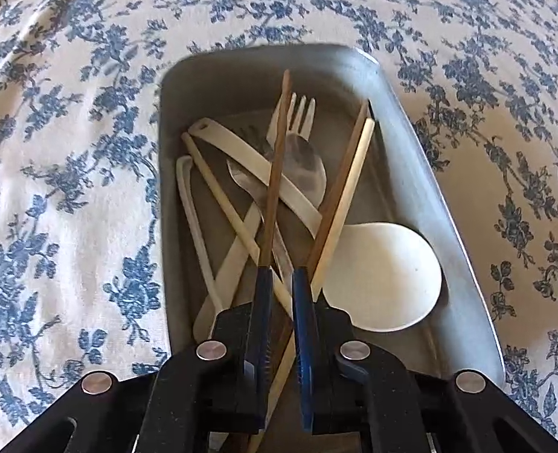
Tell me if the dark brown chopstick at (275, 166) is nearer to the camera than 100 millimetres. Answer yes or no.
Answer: No.
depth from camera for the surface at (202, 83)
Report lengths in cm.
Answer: 19.8 centimetres.
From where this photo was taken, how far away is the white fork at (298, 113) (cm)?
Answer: 21.1 centimetres.
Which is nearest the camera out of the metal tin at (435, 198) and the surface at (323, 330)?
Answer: The surface at (323, 330).
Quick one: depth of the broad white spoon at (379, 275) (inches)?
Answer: 6.8 inches.
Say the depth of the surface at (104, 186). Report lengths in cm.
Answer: 20.8 centimetres.
